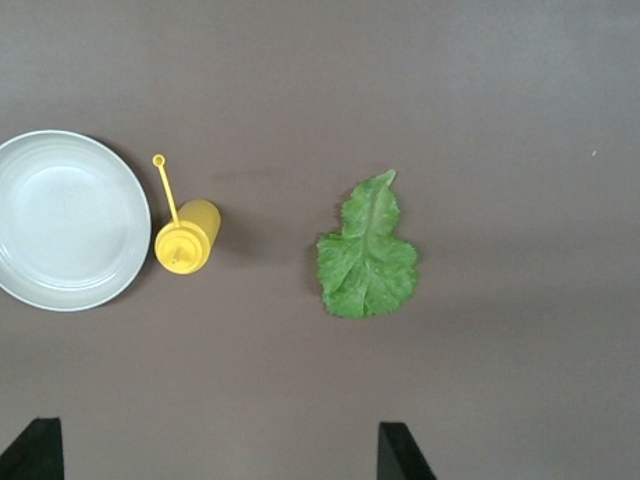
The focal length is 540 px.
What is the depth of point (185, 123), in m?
0.580
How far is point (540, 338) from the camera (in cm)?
63.5
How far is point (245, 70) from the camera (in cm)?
56.8
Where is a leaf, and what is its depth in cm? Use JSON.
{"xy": [366, 265], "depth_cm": 59.9}
